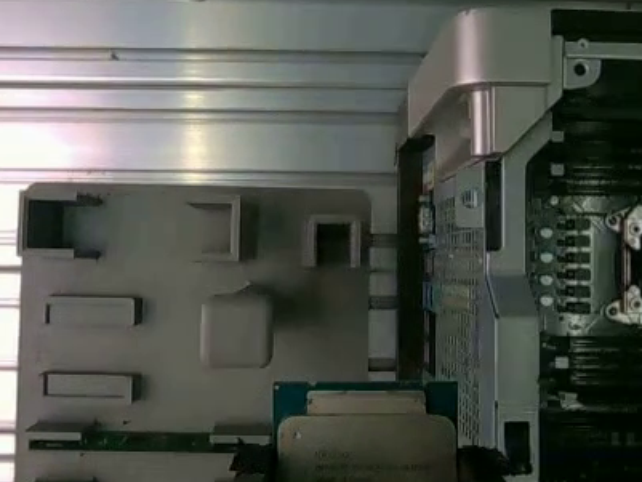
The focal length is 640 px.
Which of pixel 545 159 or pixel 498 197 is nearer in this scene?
pixel 498 197

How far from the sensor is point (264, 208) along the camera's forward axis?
40.2 centimetres

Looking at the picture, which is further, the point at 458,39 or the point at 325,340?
the point at 325,340

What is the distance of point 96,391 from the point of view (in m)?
0.388

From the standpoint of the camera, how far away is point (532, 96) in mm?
244

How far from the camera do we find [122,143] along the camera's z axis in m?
0.408

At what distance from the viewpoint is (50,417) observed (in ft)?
1.296

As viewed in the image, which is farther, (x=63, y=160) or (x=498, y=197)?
(x=63, y=160)

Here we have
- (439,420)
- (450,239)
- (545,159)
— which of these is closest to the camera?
(439,420)

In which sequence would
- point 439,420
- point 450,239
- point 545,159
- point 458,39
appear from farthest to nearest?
point 545,159, point 450,239, point 458,39, point 439,420

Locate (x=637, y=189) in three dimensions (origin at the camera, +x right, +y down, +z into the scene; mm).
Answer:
(198, -32, 392)

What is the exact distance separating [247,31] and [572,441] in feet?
1.083

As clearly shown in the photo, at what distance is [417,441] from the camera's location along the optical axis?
15.2 cm

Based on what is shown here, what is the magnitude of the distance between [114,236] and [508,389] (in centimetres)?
26.3

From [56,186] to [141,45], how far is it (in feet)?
0.357

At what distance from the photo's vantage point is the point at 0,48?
409 mm

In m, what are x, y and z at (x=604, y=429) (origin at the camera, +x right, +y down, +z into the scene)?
(0.175, 0.116, 0.389)

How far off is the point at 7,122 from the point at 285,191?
18.5 centimetres

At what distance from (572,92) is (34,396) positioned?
35.0 cm

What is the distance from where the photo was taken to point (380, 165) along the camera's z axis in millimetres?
410

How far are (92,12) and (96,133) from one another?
80 mm

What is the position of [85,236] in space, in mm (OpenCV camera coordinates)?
(-148, -3, 400)

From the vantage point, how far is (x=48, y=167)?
1.334 ft
